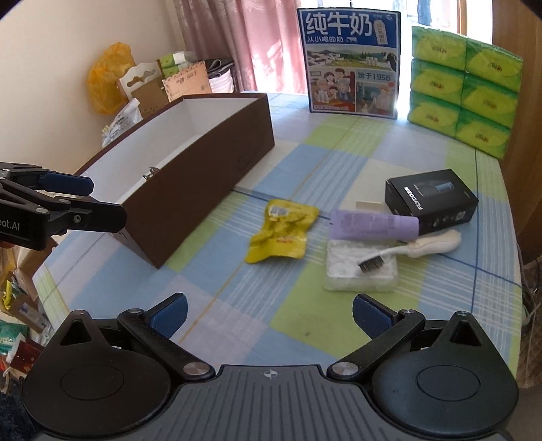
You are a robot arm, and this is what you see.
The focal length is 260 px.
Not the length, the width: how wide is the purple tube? 34mm wide.
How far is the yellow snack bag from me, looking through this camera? It's about 325mm away.
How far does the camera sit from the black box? It's 282mm away.
